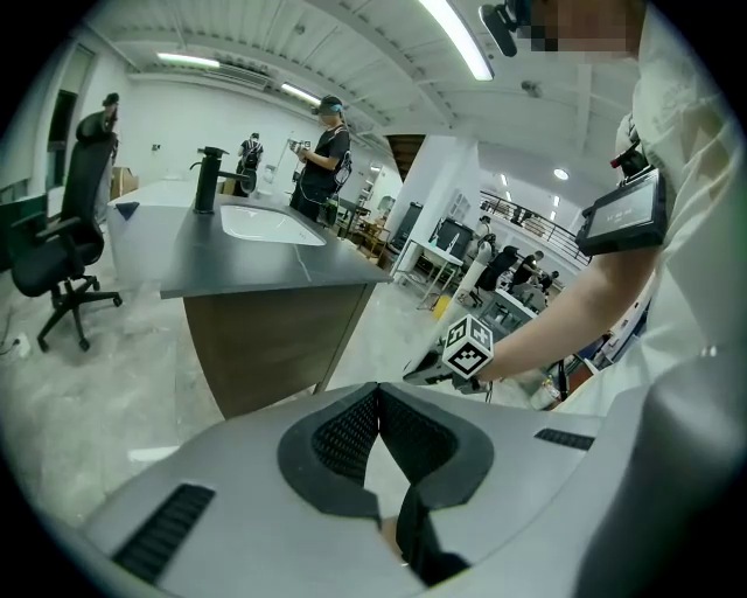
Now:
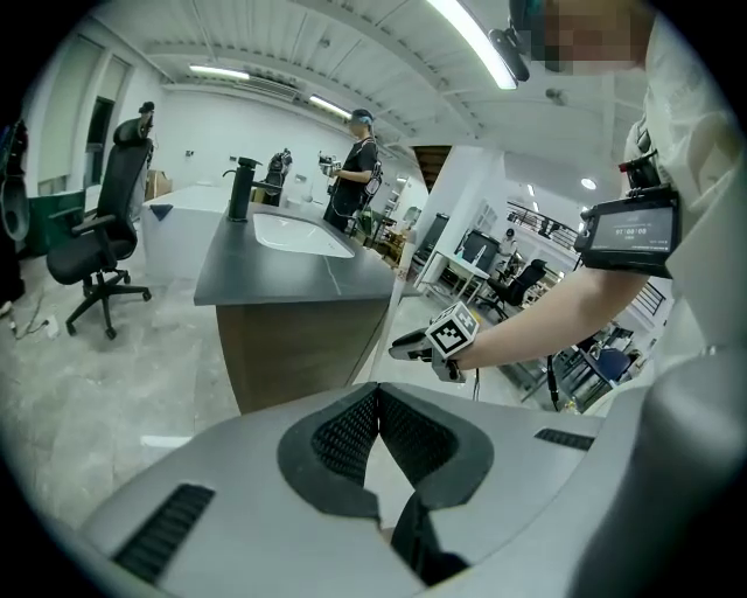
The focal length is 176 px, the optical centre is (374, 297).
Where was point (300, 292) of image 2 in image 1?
[271, 280]
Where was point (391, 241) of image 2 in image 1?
[366, 231]
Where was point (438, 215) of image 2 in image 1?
[412, 204]
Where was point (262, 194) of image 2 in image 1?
[231, 186]
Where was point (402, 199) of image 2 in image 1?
[375, 188]
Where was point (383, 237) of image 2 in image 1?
[357, 227]
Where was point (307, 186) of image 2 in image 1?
[277, 175]
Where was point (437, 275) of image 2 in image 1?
[412, 263]
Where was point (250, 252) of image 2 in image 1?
[217, 243]
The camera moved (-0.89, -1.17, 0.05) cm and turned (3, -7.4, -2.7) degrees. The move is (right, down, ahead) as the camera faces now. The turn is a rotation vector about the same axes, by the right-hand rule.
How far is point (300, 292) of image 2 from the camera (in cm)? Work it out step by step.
Match in image 1: (271, 280)
Lens distortion: too large to triangulate
Depth ≈ 26.6 cm
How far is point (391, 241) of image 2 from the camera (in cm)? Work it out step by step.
Match in image 1: (366, 231)
Lens distortion: small
Corrected for the turn = (366, 231) rotated by (-3, 7.4, 2.7) degrees = (392, 241)
Shift in x = 392 − 391 = 1 px, too small to triangulate
Depth ≈ 330.7 cm
